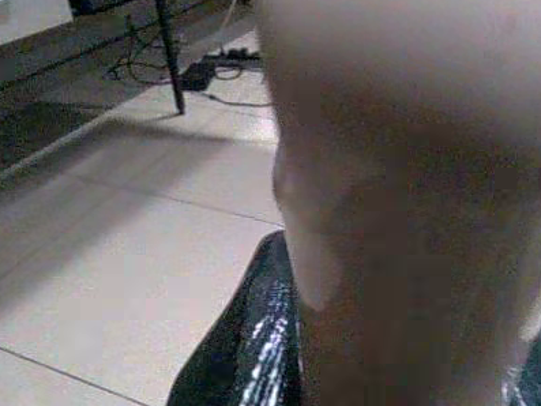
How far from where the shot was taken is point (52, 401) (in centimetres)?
90.4

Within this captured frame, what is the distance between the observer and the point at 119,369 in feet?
3.09

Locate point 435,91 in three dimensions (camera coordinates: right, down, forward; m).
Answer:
(0.015, -0.010, 0.050)

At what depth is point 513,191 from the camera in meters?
0.05

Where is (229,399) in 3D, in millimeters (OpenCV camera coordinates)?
(-4, 22, 61)

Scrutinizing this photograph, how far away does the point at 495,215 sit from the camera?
56mm

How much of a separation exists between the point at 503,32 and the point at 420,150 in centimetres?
1.5

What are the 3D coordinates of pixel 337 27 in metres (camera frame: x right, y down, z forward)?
(0.007, -0.017, 0.055)

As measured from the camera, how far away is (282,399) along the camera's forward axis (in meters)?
0.06

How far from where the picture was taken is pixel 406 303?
0.06 m

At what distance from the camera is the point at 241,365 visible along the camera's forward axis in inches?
2.58

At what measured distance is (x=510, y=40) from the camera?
5.2 centimetres

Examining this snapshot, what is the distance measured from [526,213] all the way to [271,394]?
0.03 metres

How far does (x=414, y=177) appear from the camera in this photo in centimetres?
5.3
